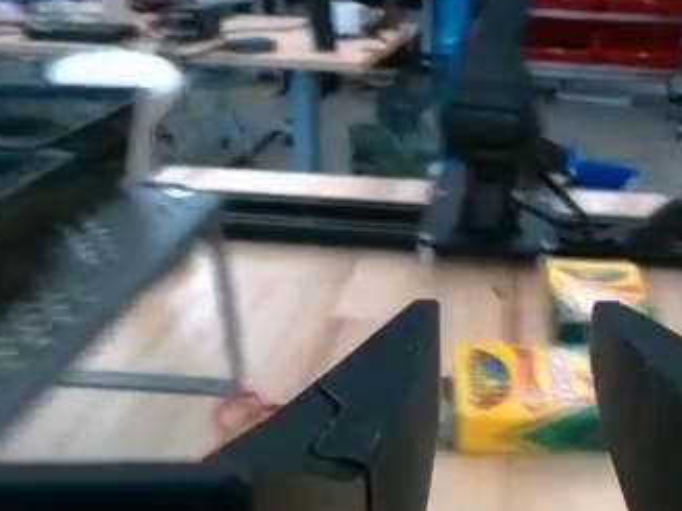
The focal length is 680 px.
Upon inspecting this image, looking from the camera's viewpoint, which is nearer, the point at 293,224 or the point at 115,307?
the point at 115,307

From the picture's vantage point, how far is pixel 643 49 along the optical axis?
11.362ft

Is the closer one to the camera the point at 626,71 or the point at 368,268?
the point at 368,268

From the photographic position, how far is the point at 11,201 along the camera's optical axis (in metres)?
0.285

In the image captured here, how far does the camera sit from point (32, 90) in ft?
1.355

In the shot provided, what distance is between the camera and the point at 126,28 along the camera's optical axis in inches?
81.43

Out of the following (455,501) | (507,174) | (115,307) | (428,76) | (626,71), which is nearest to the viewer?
(115,307)

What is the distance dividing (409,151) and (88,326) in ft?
6.944

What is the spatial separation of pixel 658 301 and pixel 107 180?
413 millimetres

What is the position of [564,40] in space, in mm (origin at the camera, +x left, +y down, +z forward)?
(-1272, -1229, 3649)

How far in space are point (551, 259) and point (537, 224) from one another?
0.045 meters

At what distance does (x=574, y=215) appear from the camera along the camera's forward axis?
2.011 feet

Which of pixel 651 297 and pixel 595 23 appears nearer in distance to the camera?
pixel 651 297

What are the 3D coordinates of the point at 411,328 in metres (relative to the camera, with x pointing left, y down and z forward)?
(-0.010, 0.010, 0.093)

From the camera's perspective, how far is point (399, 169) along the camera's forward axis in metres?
2.369

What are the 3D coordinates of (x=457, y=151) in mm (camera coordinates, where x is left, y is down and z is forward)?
(-103, -91, 579)

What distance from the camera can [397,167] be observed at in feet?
7.776

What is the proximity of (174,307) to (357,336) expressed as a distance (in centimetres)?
15.3

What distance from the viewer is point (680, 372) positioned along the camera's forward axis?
7.2 centimetres

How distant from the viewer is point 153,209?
386 millimetres

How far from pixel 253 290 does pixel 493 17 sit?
304 millimetres

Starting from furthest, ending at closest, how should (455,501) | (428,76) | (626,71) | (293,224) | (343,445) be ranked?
(626,71), (428,76), (293,224), (455,501), (343,445)

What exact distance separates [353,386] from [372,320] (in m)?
0.453
